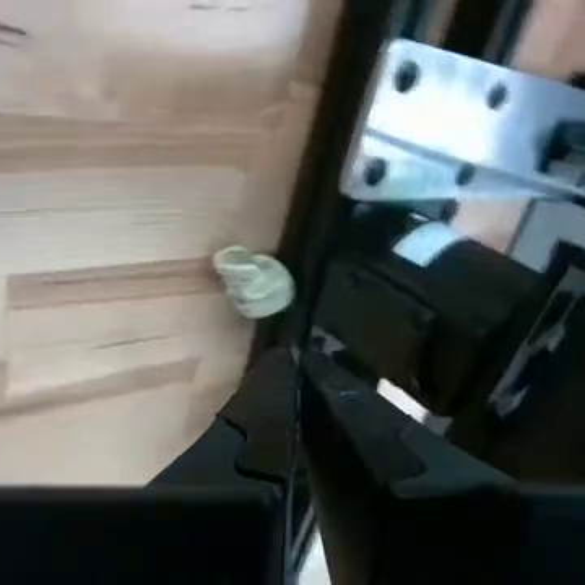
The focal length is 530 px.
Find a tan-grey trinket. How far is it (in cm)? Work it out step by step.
Pixel: (255, 281)
Edges: (239, 245), (273, 314)
Size in pixels = sqrt((273 - 239)^2 + (314 - 245)^2) = 77 px
True size ≈ 2.7 cm
Distance from the camera = focal length * true size / size in pixels = 530 * 2.7 / 77 = 18.6 cm
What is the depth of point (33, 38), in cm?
11.9
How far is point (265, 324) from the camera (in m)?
0.213
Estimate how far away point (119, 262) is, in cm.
16.2
